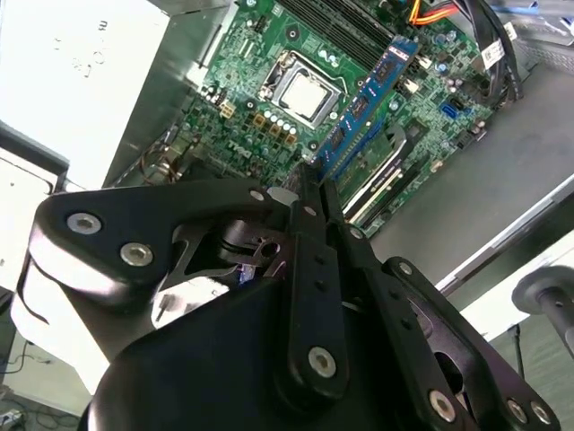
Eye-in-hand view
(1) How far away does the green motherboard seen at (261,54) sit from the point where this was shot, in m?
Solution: 0.320
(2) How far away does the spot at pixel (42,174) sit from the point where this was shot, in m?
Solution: 0.226
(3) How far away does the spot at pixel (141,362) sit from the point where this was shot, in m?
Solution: 0.058
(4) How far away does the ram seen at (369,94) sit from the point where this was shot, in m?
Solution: 0.153
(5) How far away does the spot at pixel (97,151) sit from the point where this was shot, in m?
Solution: 0.226
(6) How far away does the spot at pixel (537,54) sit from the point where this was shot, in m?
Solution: 0.293
